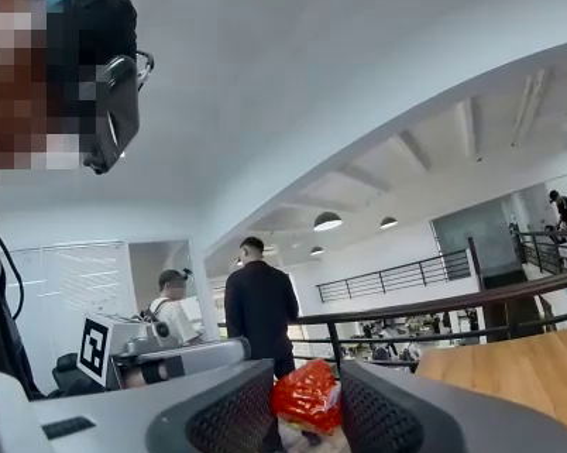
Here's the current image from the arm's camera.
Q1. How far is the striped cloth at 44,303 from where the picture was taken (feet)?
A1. Not in this picture.

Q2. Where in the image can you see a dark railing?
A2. 492,301

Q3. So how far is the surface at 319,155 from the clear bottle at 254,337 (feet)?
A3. Not found.

